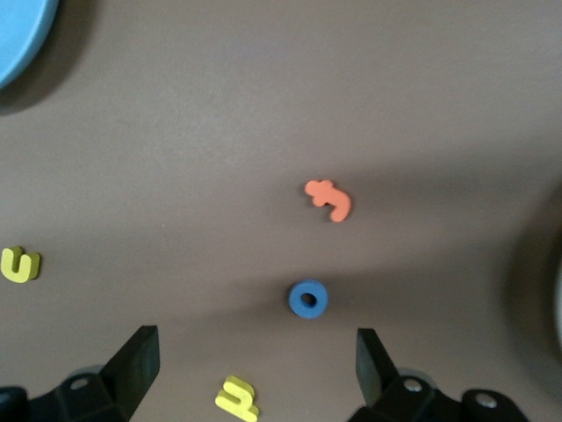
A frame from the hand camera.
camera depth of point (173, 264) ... 9 inches
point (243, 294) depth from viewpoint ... 9 inches
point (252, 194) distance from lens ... 9 inches
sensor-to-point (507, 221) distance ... 8 inches
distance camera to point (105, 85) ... 9 inches
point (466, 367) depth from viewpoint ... 9 inches
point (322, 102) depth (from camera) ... 8 inches
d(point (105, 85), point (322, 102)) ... 6 inches
